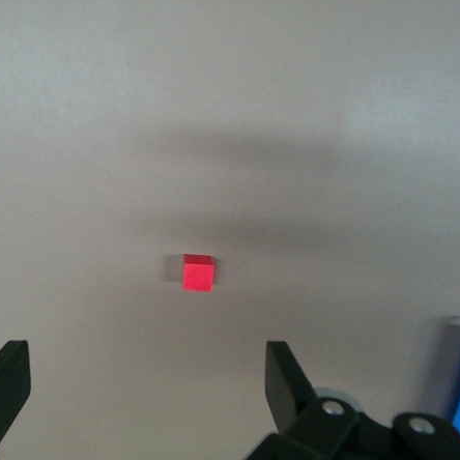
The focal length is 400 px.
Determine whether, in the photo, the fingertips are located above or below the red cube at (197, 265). In the photo, the fingertips are below the red cube at (197, 265).
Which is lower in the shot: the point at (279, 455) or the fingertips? The point at (279, 455) is lower in the shot.
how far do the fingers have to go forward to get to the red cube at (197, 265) That'd be 0.31 m.
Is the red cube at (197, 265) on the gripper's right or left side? Going by the photo, right.
